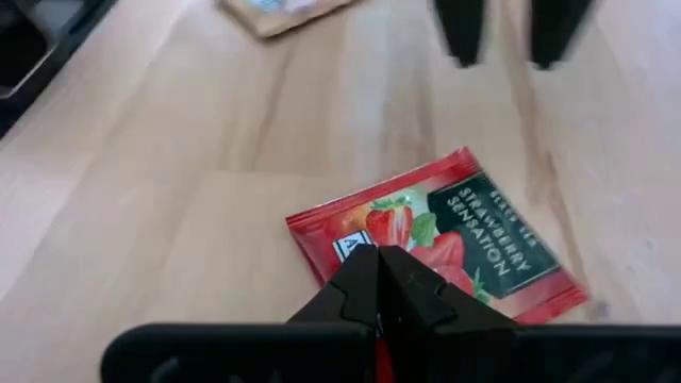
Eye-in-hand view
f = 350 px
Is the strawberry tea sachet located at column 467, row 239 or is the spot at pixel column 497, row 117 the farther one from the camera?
spot at pixel column 497, row 117

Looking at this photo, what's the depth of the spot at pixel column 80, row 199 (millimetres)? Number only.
130

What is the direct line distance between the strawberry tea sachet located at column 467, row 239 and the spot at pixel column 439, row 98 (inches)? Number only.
2.9

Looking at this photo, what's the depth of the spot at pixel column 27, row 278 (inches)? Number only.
4.5

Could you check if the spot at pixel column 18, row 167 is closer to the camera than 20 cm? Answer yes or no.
Yes.

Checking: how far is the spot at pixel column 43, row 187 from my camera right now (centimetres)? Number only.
13.3

